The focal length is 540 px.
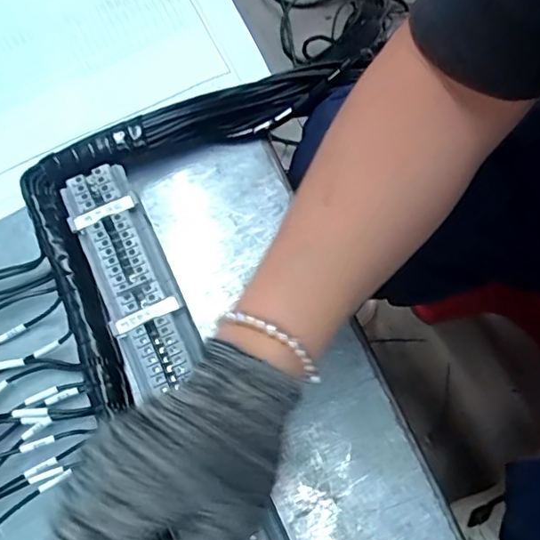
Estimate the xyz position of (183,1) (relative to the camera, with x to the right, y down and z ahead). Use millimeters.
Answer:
(-70, -215, 458)

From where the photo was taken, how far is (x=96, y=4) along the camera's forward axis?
0.465 metres

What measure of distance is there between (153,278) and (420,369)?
58.1cm

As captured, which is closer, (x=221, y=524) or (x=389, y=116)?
(x=221, y=524)

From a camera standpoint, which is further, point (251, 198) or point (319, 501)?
point (251, 198)

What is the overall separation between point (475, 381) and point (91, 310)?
2.076 feet

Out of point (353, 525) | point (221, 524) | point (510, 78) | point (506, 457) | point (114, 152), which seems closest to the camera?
point (221, 524)

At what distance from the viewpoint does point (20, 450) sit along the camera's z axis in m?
0.327

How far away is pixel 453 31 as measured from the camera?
0.893 ft

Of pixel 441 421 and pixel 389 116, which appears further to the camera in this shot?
pixel 441 421

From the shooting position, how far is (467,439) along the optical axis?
76.2 centimetres

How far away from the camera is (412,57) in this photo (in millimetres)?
288

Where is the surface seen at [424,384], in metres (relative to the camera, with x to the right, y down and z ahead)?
(0.233, 0.174, 0.798)

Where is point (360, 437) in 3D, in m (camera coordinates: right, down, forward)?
(0.059, 0.109, 0.340)

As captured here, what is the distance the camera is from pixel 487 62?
27.0 cm

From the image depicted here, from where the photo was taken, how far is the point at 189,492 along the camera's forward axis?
0.697 feet

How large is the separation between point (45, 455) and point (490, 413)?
650 mm

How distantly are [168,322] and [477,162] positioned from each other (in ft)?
0.657

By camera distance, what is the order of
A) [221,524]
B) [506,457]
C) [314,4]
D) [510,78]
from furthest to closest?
1. [314,4]
2. [506,457]
3. [510,78]
4. [221,524]

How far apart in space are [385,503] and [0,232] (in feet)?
1.072

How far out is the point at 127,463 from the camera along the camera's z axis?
21.2 centimetres

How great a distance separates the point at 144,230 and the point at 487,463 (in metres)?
0.629

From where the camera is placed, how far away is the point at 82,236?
1.122ft
